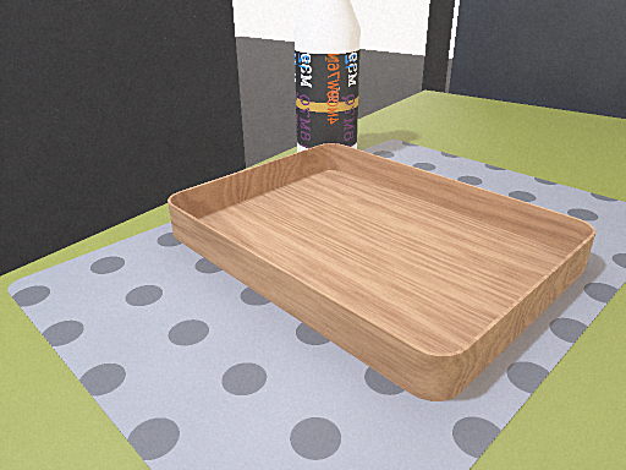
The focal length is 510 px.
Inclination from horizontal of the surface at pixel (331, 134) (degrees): 90
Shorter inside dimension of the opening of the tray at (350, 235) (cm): 15.5
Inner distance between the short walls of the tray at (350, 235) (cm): 21.0
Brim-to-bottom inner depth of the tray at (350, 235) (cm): 2.3
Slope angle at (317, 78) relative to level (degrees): 90
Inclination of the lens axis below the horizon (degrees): 29
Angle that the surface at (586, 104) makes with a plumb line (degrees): 0
